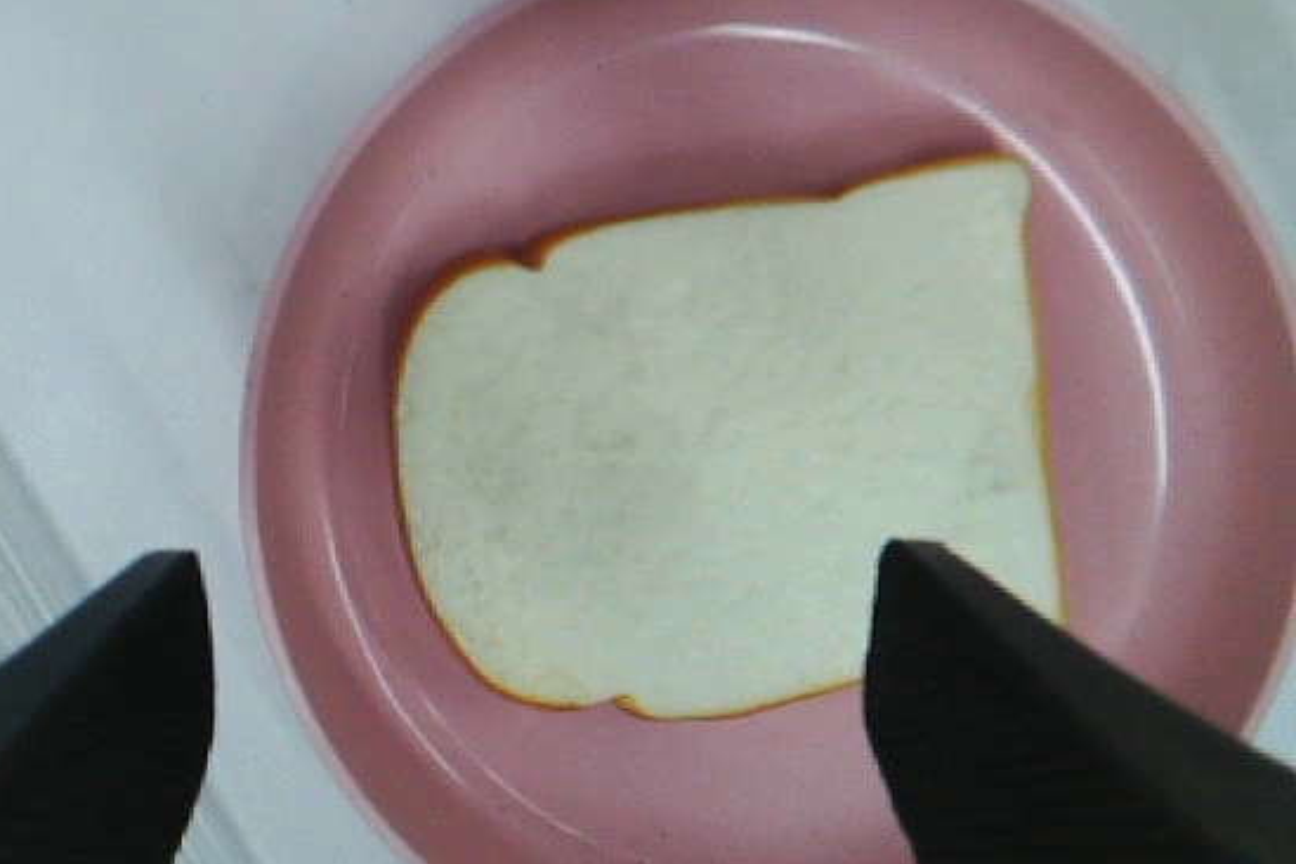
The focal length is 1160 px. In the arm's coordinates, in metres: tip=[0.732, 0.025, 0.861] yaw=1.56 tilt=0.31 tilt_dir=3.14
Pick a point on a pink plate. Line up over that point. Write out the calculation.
Pink plate: pixel (780, 60)
Spot straight below the gripper: (524, 455)
Error right in the picture ≈ 0.051 m
Error up in the picture ≈ 0.081 m
Picture right, in the arm's axes = (cos(yaw), sin(yaw)) = (cos(1.56), sin(1.56)) = (0.011, 1.000)
Picture up, in the arm's axes = (-sin(yaw), cos(yaw)) = (-1.000, 0.011)
Move = error right * picture right + error up * picture up = 0.051 * (0.011, 1.000) + 0.081 * (-1.000, 0.011) = (-0.080, 0.052) m
Goal = tip + move = (0.732, 0.025) + (-0.080, 0.052) = (0.652, 0.077) m
Distance to move = sqrt((-0.080)^2 + 0.052^2) = 0.095 m
Lined up before the move (within 0.02 m)? 0.095 >= 0.02, so no
